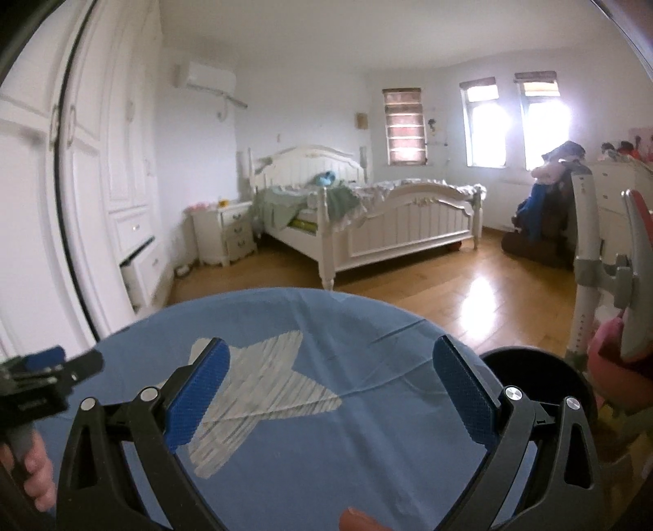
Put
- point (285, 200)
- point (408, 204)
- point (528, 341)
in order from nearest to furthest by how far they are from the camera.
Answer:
1. point (528, 341)
2. point (408, 204)
3. point (285, 200)

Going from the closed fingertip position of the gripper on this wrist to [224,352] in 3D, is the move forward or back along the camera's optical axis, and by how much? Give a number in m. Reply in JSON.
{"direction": "back", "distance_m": 0.024}

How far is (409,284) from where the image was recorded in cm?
177.7

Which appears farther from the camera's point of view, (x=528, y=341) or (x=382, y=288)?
(x=382, y=288)

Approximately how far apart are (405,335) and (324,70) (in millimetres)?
4320

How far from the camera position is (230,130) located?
9.134 ft

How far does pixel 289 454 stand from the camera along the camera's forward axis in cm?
16.2

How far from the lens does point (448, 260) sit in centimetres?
212.9

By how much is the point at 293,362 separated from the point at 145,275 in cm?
117.0

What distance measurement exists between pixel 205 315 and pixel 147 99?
6.957ft

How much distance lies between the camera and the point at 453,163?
3.39 m

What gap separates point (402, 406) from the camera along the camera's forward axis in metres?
0.20

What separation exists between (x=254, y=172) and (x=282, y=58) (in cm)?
183.1

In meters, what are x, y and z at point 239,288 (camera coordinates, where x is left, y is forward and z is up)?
(0.725, 1.943, -0.131)

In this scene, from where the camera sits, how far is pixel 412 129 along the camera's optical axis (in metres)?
3.63

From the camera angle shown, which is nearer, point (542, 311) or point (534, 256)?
point (542, 311)

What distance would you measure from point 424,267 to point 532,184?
6.869 ft

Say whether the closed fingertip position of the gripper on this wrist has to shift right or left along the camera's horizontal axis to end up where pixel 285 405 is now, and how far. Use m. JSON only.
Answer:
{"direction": "left", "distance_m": 0.043}

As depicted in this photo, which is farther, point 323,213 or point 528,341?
point 323,213

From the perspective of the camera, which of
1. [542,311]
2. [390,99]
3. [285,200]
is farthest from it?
[390,99]

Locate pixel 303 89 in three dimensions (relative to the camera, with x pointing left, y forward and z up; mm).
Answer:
(400, 3078, 2758)

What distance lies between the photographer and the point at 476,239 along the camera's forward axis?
8.046 ft

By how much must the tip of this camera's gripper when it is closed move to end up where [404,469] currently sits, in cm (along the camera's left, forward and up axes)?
(-5.4, 1.0, -10.9)

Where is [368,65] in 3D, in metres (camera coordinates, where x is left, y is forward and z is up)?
(-0.647, 3.097, 3.399)

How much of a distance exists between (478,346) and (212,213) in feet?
8.24

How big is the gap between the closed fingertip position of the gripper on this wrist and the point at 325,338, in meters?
0.18

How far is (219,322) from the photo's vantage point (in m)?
0.35
